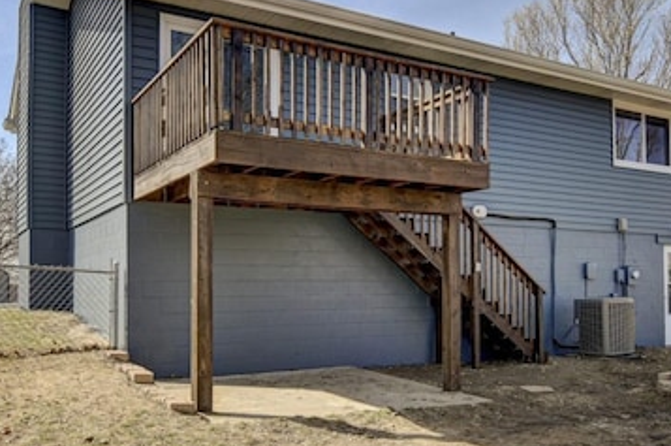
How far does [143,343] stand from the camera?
7.69 meters

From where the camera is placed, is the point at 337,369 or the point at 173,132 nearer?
the point at 173,132

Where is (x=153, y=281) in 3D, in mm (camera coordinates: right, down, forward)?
(-2048, 667, 7770)

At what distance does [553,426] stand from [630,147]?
26.3 feet

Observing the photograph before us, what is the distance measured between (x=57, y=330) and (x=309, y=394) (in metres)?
4.22

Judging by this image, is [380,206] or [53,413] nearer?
[53,413]

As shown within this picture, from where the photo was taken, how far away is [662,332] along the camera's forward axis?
479 inches

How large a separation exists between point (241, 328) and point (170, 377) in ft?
3.30

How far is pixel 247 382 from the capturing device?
7620 millimetres

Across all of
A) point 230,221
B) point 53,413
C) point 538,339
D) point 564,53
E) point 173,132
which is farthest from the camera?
point 564,53

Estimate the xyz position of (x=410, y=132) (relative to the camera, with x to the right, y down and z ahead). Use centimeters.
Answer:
(79, -93, 688)

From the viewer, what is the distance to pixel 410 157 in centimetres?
665

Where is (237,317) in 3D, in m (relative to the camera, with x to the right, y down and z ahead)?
(-1.18, 1.15, 8.25)

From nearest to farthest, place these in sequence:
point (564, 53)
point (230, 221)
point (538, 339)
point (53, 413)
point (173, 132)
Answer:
point (53, 413), point (173, 132), point (230, 221), point (538, 339), point (564, 53)

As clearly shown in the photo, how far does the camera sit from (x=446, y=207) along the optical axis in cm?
718

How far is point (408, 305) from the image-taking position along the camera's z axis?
31.3 ft

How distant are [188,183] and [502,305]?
5100 millimetres

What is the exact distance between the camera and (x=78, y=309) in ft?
35.3

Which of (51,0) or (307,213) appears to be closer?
(307,213)

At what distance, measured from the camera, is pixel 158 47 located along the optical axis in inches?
318

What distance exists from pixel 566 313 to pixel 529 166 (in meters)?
2.60

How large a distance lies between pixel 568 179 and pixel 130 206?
727 cm

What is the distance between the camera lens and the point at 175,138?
6.58 metres
